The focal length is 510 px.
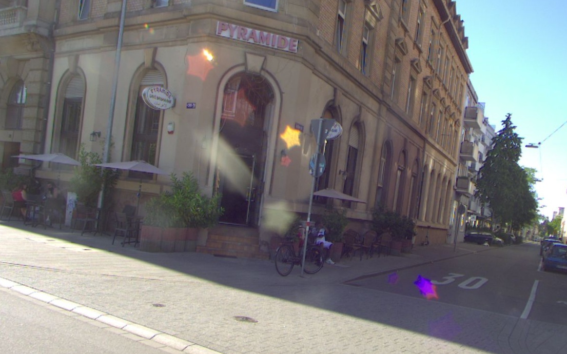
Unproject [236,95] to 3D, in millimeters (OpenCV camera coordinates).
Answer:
(-1302, -2228, 14979)

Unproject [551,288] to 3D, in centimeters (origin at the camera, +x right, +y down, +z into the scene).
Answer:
(934, 371, 1656)

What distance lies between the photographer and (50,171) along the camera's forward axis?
18.8 metres

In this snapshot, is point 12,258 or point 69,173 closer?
point 12,258

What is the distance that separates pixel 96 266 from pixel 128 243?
11.2 ft

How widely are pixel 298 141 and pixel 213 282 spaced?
641 cm

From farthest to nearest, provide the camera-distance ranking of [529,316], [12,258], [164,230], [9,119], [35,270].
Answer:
[9,119], [164,230], [529,316], [12,258], [35,270]

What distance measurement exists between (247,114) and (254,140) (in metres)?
0.80

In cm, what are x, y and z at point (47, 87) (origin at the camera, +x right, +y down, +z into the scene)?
(-828, -299, 1931)

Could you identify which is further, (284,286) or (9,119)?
(9,119)

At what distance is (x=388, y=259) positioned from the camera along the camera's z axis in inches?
764

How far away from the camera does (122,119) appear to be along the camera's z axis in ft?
54.4

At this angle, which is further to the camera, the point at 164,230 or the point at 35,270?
the point at 164,230

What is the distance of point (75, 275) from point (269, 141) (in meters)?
7.26

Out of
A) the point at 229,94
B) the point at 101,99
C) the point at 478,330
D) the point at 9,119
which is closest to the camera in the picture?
the point at 478,330

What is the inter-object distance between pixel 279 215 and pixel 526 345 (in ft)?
27.3

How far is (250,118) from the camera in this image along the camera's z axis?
54.2 ft

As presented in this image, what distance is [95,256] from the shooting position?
11086mm

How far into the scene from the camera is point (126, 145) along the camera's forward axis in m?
16.3

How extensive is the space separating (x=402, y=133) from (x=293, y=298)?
17.1 meters

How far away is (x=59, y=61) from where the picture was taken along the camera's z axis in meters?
19.1

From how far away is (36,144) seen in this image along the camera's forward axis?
19.4 m

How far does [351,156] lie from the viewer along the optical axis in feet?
65.9
